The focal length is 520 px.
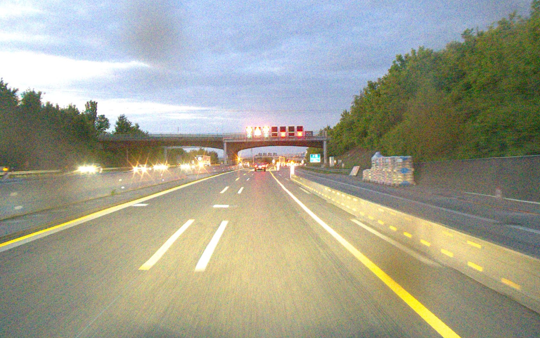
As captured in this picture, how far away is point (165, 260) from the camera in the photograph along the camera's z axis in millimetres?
8127

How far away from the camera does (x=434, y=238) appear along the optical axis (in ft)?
28.1

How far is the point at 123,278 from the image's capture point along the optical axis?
270 inches

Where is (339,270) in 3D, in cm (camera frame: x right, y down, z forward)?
(98, 138, 739)

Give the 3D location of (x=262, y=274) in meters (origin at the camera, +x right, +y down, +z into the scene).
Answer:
(-0.10, 1.38, 7.12)

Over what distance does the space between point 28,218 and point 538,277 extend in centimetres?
1182

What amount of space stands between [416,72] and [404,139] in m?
15.2

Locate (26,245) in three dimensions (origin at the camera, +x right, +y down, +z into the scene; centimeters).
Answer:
(-441, 132, 935)

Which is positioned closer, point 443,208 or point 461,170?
point 443,208

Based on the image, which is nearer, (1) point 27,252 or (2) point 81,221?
(1) point 27,252

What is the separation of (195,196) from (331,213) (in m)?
8.98

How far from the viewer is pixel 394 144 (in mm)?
43599

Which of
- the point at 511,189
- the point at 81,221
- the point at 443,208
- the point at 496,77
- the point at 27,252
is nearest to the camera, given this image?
the point at 27,252

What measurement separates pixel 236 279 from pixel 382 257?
287 cm

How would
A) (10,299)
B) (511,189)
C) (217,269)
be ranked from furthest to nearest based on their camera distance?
1. (511,189)
2. (217,269)
3. (10,299)

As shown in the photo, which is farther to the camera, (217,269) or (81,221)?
(81,221)

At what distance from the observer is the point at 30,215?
45.5 feet

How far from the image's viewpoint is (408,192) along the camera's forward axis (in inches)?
1067

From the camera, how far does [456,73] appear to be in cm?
5005

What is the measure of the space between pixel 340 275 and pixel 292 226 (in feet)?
17.7

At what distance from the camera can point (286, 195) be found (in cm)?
2421

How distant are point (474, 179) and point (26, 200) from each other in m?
19.2

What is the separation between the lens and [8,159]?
241 ft
